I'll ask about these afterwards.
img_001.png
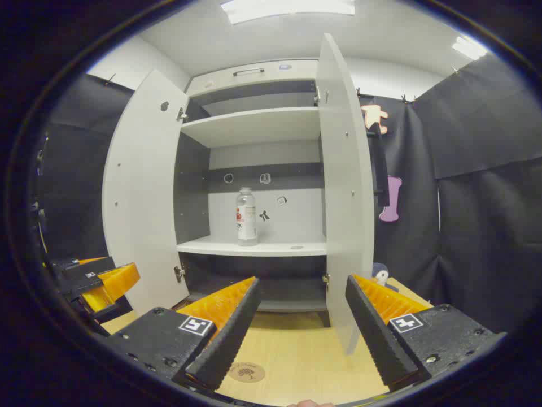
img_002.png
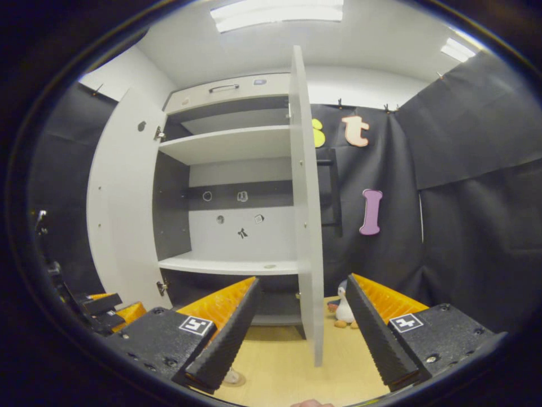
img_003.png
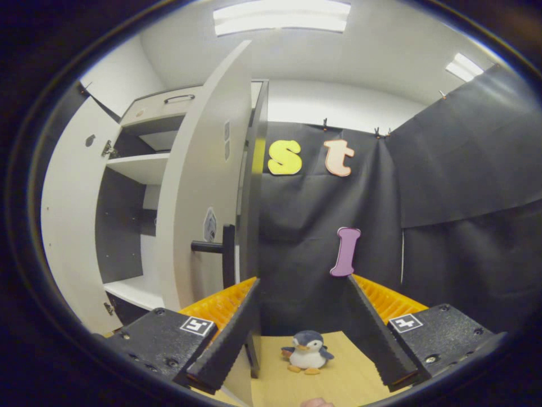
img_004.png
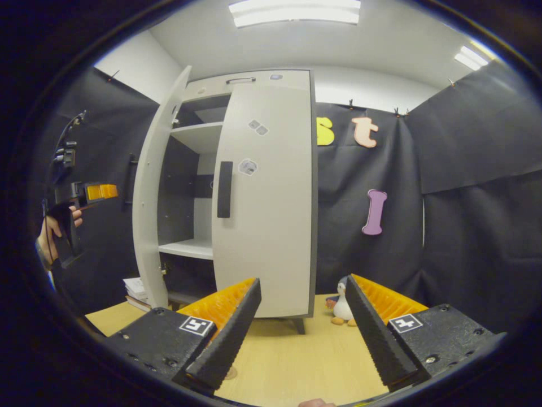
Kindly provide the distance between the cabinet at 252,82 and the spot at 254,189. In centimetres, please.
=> 45.7
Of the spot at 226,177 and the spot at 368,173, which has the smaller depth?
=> spot at 226,177
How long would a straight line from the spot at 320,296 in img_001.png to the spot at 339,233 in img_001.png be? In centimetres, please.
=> 40.5
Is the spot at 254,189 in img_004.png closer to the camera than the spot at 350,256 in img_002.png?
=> yep
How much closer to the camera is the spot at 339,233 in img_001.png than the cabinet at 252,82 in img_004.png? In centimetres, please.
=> 19.6
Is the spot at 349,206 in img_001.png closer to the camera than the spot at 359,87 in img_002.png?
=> yep
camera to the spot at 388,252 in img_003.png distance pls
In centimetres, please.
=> 77.1
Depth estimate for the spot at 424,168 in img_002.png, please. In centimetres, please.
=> 76.0
